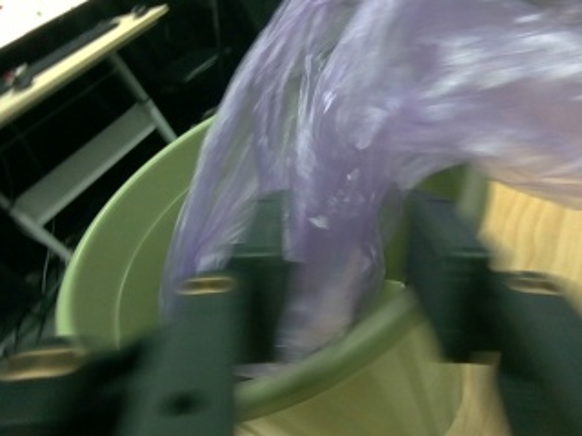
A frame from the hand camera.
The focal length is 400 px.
estimated depth of the bag at (331, 264): 101 millimetres.
the spot at (373, 168) depth estimate: 111 millimetres.
relative depth the spot at (19, 189) wrt the spot at (68, 278): 1542 millimetres.
distance between the bag at (331, 264) and the spot at (513, 253): 300 millimetres.
depth of the spot at (164, 39): 2091 millimetres.
the spot at (513, 253) distance to camera: 335 millimetres.
farthest of the spot at (82, 37) and the spot at (521, 198): The spot at (82, 37).
direct distance the spot at (521, 198)–the spot at (19, 189): 1956 millimetres.
